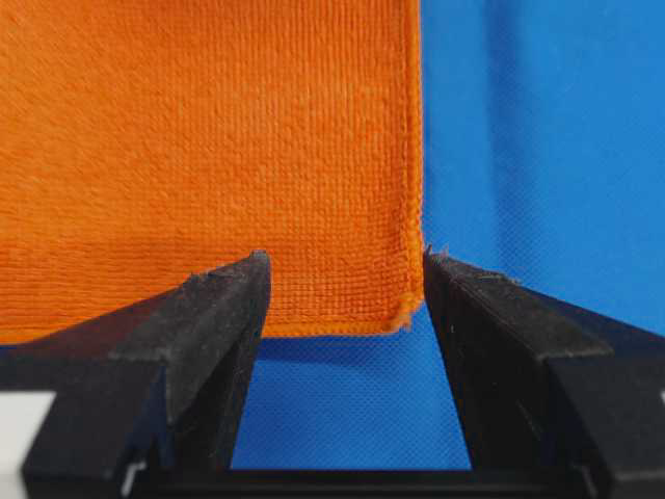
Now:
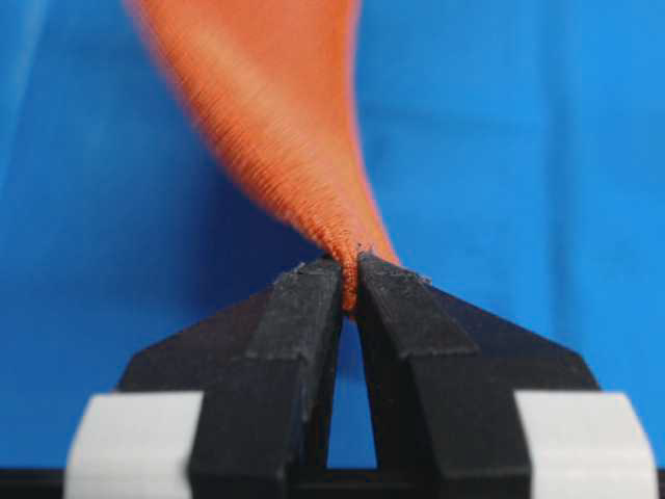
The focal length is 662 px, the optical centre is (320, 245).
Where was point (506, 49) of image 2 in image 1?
out of view
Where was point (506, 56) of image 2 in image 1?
out of view
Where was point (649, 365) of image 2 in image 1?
[634, 202]
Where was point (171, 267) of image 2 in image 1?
out of view
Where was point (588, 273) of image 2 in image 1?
[546, 68]
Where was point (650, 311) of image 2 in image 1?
[637, 121]
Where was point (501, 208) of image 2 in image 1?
out of view
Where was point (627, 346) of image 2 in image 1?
[601, 176]
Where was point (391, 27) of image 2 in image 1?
out of view
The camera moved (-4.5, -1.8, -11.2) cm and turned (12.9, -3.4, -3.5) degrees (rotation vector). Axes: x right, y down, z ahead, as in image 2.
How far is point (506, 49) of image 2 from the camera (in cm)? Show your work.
Match in image 1: out of view, so can't triangulate
Depth ~ 36.1 cm
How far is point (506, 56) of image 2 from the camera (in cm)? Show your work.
Match in image 1: out of view, so can't triangulate
Depth ~ 35.9 cm
